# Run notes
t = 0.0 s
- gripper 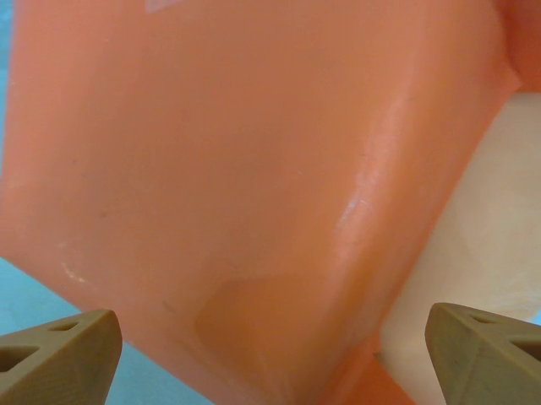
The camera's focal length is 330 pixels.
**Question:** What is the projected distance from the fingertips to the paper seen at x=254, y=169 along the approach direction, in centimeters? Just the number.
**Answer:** 2

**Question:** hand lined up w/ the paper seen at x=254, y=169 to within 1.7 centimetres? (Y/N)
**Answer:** N

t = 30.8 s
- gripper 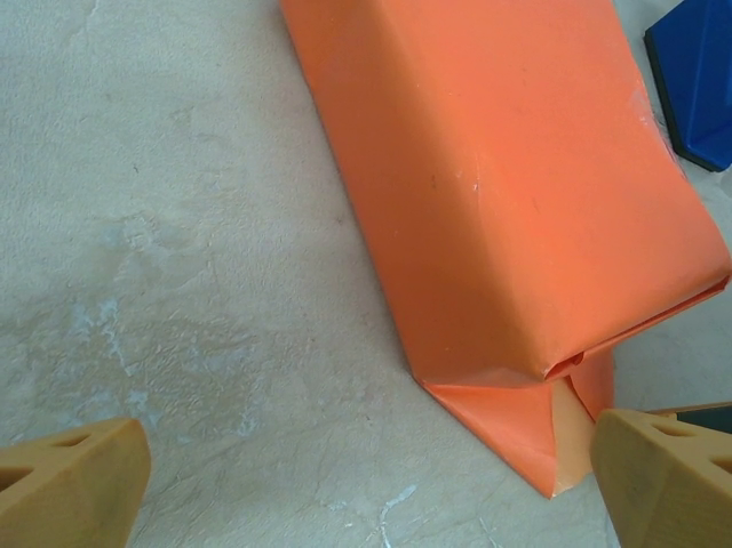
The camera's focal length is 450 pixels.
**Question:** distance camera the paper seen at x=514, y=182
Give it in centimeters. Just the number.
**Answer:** 16

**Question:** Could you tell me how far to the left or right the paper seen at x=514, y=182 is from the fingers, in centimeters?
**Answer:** right 5

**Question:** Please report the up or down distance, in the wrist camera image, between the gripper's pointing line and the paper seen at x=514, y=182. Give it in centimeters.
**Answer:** up 3

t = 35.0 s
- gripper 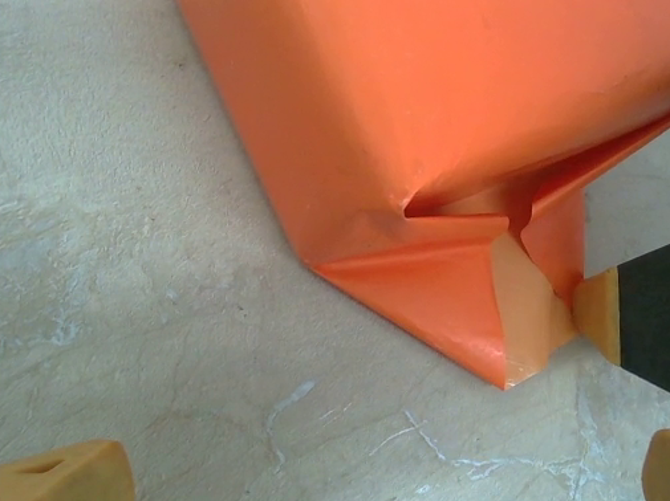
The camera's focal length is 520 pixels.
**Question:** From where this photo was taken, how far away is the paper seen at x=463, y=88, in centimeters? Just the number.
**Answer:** 13

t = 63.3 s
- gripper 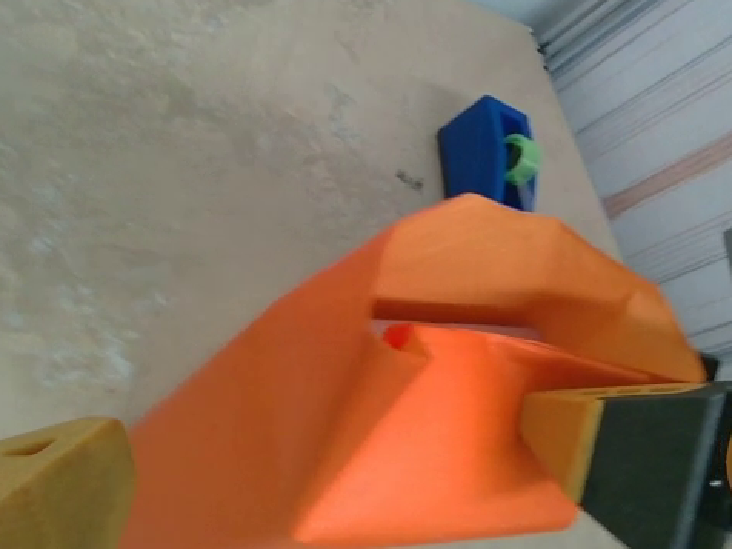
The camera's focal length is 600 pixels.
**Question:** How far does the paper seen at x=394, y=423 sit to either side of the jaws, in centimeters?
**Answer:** left 1

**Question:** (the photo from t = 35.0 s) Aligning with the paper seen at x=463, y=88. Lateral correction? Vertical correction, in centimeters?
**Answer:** right 2; up 6

